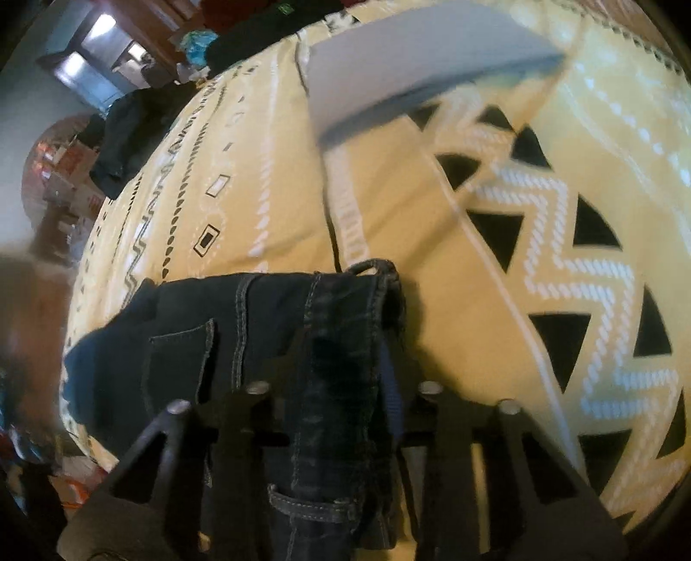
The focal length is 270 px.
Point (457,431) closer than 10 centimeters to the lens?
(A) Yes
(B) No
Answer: A
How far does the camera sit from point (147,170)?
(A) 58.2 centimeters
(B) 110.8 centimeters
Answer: A
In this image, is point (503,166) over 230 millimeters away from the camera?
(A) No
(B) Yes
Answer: A
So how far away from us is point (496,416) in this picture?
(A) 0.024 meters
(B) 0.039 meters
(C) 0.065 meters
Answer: C
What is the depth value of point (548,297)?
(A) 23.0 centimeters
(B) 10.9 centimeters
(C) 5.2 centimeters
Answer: B
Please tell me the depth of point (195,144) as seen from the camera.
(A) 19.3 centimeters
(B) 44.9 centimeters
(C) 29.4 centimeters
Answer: B
